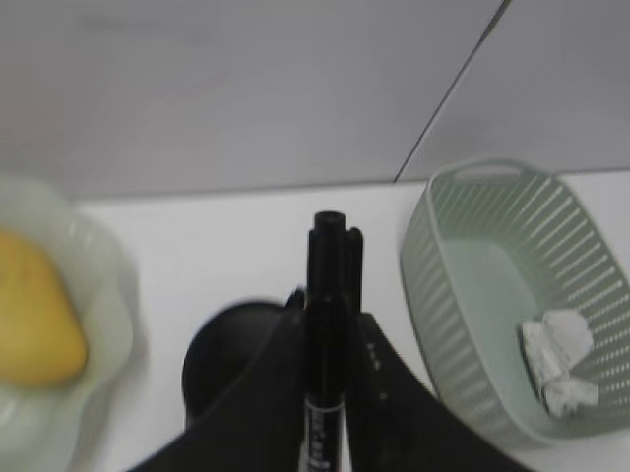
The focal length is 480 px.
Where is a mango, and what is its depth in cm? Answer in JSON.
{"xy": [42, 341], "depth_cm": 30.2}
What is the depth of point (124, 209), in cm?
41.5
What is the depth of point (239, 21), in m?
0.305
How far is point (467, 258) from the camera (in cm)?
47.2
